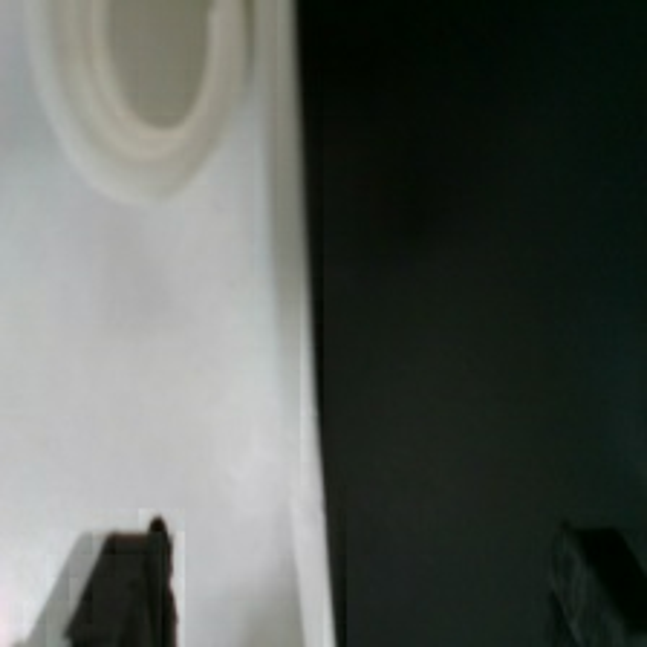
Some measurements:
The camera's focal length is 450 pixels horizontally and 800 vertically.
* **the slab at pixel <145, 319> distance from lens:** 11 cm
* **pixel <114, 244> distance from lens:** 11 cm
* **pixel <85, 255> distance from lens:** 11 cm
